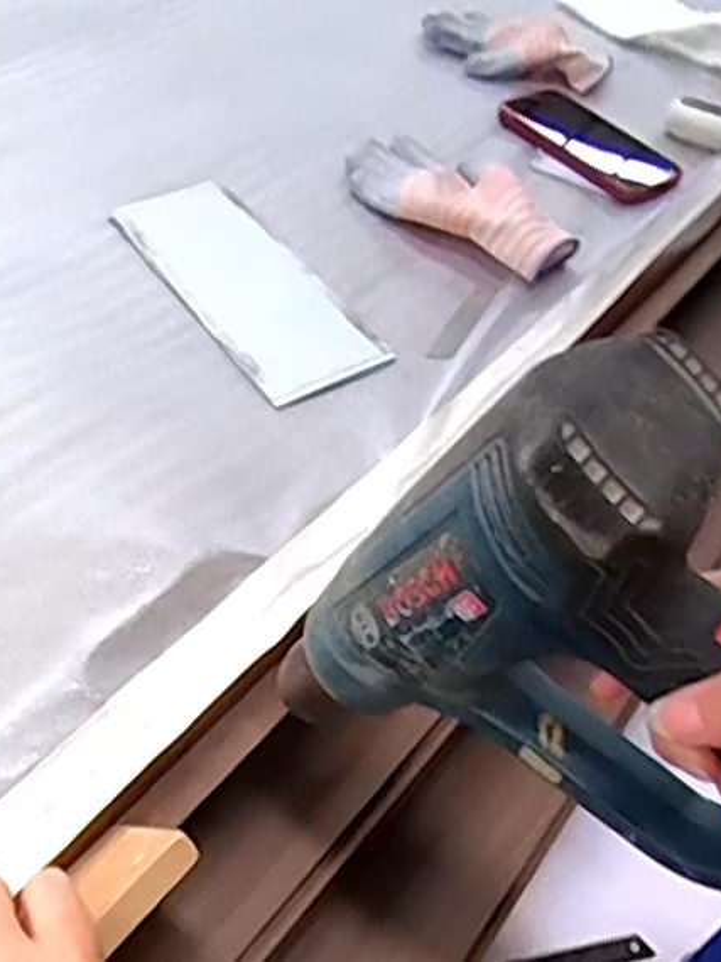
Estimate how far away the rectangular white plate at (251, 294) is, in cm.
69.0
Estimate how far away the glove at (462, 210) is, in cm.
77.2
